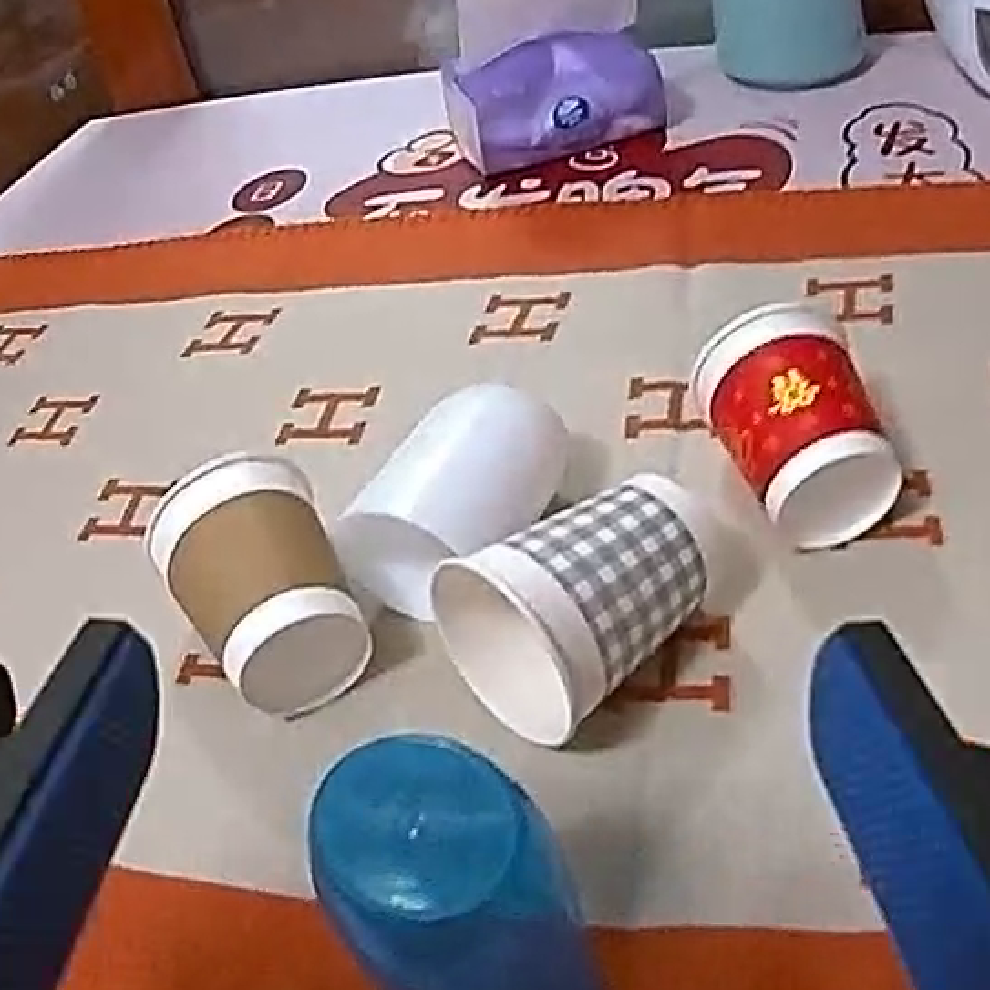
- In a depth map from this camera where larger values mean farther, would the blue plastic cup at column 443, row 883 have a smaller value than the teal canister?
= yes
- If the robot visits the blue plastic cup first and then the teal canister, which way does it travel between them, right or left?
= right
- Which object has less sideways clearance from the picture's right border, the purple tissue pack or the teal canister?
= the teal canister
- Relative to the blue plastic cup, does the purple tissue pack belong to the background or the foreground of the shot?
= the background
